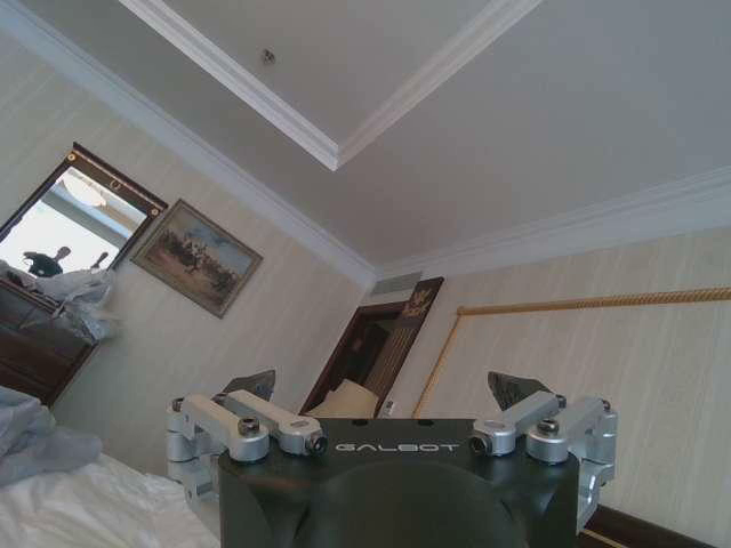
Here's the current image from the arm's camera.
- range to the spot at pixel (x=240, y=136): 3.22 metres
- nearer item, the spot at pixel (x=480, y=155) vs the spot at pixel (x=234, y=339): The spot at pixel (x=480, y=155)
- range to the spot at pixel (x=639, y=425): 1.43 metres
